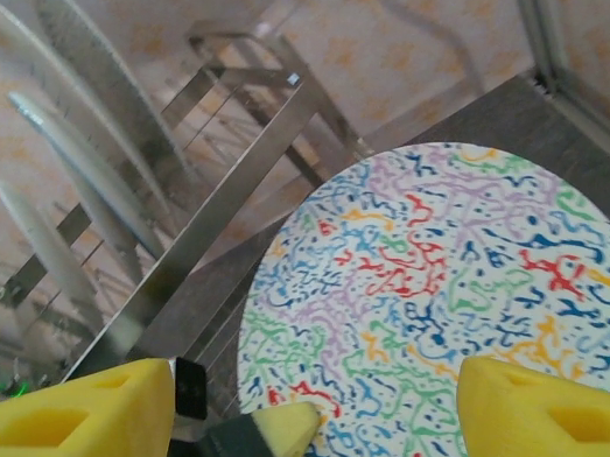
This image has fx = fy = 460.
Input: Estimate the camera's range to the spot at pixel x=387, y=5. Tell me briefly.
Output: 644 mm, roughly.
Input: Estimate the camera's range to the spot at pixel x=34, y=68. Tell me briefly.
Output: 442 mm, roughly.
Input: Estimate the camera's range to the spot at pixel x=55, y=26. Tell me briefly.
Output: 436 mm, roughly.
